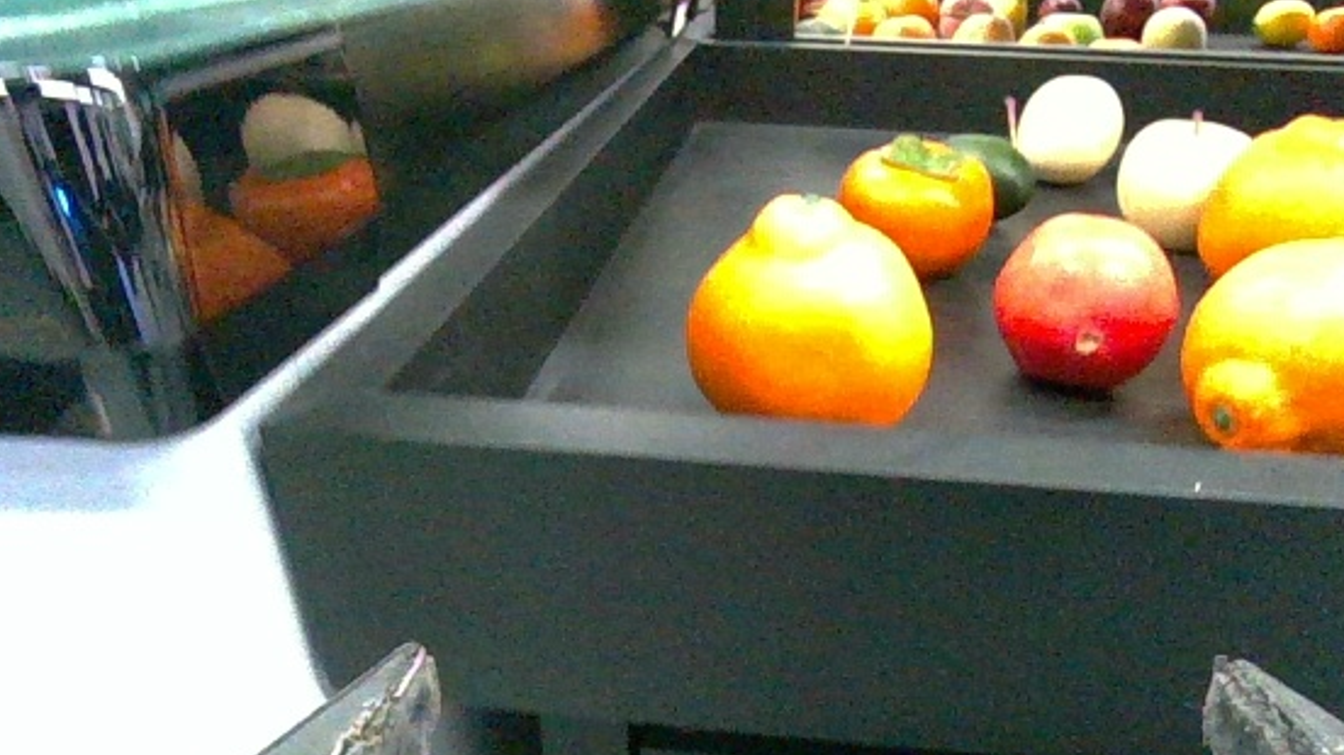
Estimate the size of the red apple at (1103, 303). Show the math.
Actual size ≈ 7.2 cm
Edge pixels: (994, 303), (1179, 303)
Size in the image = 1179 − 994 = 185 px
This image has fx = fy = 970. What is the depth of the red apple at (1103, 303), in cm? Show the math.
Depth = focal length × actual size / size in the image = 970 × 7.2 / 185 = 37.8 cm
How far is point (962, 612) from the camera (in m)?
0.221
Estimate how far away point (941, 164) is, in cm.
51.1
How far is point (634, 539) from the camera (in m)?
0.221
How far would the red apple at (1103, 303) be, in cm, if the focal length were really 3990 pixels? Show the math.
Depth = focal length × actual size / size in the image = 3990 × 7.2 / 185 = 155.3 cm
